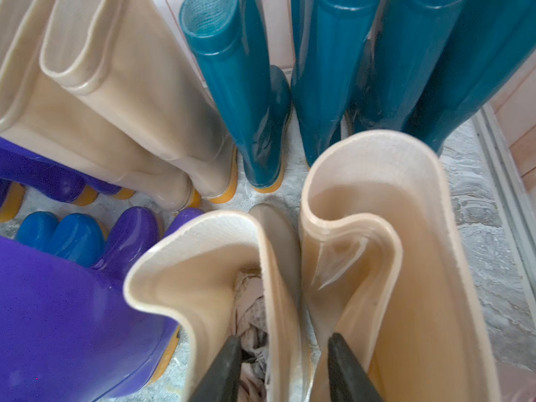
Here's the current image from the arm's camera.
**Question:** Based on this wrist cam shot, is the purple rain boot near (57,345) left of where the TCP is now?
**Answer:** yes

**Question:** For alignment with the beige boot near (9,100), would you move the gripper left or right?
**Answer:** Left for the beige boot near (9,100).

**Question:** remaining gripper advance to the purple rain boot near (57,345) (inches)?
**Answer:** I'd say 2.5 inches.

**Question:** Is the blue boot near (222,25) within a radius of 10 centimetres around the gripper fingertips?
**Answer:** no

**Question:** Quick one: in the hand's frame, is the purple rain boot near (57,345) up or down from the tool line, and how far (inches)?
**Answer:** It's 3.4 inches down in the gripper's frame.

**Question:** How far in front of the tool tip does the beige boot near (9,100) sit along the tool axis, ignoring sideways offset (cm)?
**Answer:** Around 12.8 centimetres forward.

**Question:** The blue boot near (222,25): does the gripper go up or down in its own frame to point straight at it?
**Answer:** It's up.

